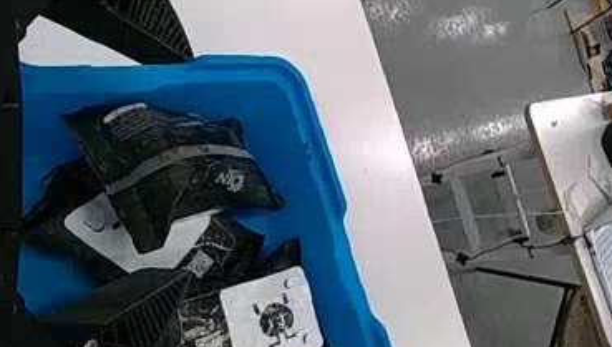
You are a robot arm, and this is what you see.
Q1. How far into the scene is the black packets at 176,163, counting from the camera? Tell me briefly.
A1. 19 centimeters from the camera.

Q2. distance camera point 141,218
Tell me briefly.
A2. Around 18 centimeters.

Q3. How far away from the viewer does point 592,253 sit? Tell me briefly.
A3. Around 80 centimeters.

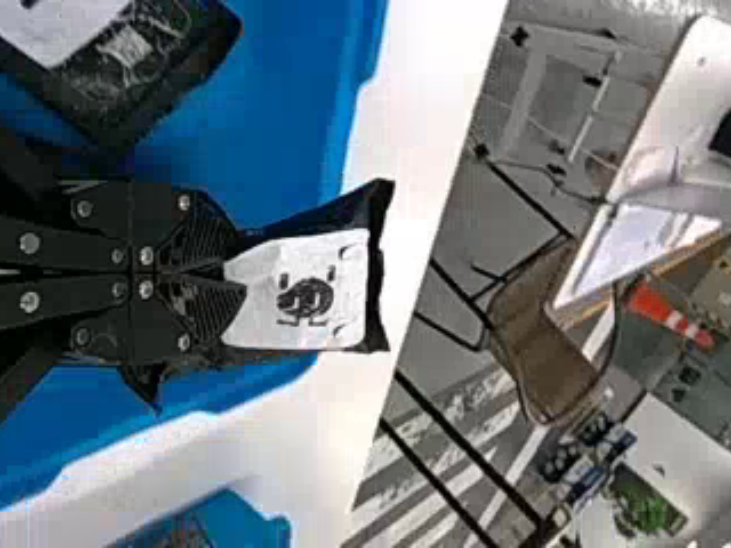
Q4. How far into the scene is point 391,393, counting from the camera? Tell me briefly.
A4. 247 centimeters from the camera.

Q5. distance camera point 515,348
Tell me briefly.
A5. Around 183 centimeters.

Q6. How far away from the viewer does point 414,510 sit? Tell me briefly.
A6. Around 394 centimeters.

